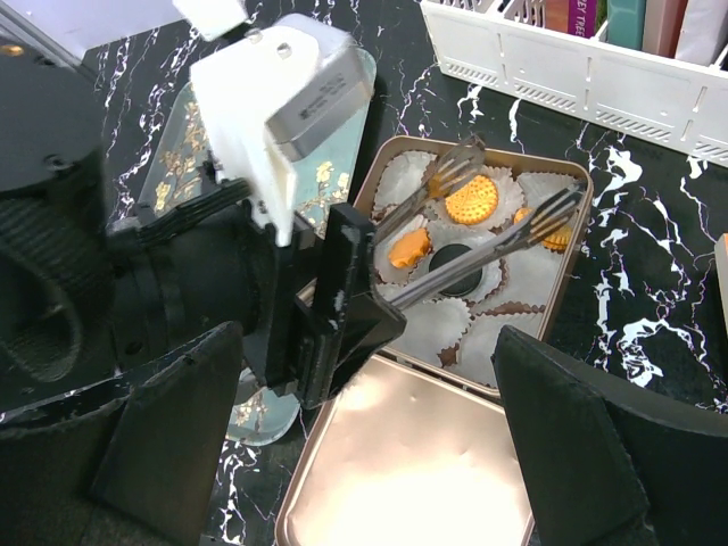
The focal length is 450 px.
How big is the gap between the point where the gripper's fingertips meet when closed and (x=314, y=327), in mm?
48

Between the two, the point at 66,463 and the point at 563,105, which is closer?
the point at 66,463

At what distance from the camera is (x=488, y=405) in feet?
1.158

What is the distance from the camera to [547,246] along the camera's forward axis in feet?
1.131

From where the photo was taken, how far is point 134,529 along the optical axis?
3.28 inches

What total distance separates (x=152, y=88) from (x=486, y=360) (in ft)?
2.132

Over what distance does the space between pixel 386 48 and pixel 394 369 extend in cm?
37.4

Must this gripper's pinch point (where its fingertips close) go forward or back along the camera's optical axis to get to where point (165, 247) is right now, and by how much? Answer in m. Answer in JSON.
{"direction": "forward", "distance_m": 0.020}

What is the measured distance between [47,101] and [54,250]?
35 millimetres

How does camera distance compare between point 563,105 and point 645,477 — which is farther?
point 563,105

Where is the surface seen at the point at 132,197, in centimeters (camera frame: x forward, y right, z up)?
(61.3, -32.7, 11.2)

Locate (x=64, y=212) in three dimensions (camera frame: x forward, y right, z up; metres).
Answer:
(0.104, -0.072, 0.015)

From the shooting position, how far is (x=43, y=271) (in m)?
0.106

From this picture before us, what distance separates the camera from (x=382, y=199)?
0.422 metres

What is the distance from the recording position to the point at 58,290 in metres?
0.113

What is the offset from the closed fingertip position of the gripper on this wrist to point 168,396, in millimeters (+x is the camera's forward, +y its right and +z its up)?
(-52, -42, -7)

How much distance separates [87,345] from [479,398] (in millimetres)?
290

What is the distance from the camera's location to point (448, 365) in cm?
35.0

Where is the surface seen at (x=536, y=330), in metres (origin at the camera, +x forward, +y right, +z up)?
(0.332, 0.126, -0.039)

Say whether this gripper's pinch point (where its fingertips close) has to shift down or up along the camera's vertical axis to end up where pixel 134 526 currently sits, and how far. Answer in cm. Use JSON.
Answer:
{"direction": "down", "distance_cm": 2.8}

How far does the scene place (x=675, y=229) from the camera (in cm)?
34.3

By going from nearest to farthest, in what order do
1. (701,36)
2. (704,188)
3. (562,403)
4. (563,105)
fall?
(562,403), (701,36), (704,188), (563,105)

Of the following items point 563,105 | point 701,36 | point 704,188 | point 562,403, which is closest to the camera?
point 562,403

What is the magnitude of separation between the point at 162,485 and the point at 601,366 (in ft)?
1.064

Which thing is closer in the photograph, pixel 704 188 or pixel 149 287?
pixel 149 287

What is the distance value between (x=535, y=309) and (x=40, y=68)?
318 mm

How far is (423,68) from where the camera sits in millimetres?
490
